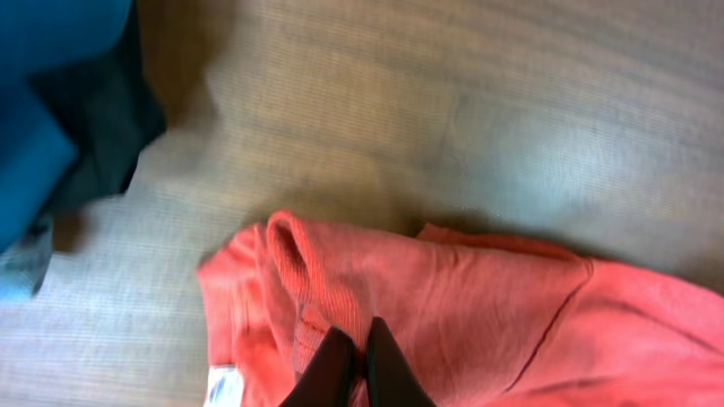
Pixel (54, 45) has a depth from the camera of 11.1 cm.
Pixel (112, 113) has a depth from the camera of 13.8 cm.
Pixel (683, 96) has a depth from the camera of 25.0 cm.
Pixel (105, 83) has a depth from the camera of 13.4 cm.
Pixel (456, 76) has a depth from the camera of 21.5 cm.
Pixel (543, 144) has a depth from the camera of 23.9 cm.
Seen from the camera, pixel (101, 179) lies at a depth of 14.3 cm.
